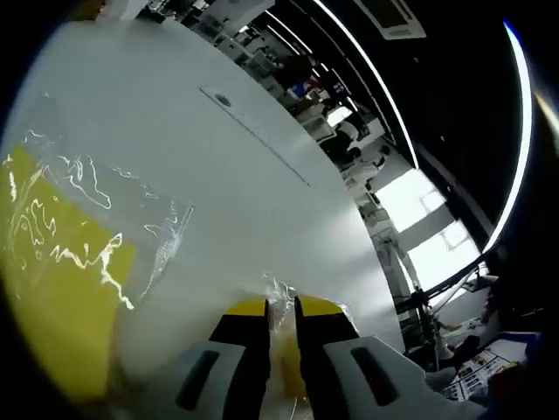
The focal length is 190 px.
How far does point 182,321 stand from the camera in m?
0.079

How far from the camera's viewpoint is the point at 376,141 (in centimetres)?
591.6

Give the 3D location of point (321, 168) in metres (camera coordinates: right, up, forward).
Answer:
(0.137, 0.149, 0.637)

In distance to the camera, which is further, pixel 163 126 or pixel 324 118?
pixel 324 118

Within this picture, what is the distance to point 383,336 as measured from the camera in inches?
11.41

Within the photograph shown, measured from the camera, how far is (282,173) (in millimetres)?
314

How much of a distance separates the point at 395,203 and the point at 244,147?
5.467 metres

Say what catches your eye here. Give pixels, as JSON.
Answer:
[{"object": "block", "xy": [57, 307]}]

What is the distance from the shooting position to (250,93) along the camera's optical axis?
47.2cm

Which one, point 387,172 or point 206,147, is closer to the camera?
point 206,147

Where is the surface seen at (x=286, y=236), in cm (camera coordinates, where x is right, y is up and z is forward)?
(0.4, -3.0, 21.5)

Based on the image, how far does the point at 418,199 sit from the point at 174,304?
565.1 centimetres

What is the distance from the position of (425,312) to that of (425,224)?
4588mm

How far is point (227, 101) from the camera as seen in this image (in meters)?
0.303

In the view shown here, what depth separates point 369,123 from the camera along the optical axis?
18.006 ft

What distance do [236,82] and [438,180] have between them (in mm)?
5633

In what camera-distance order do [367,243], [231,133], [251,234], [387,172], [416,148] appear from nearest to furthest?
[251,234] → [231,133] → [367,243] → [416,148] → [387,172]

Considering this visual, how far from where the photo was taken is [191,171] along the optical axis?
148mm
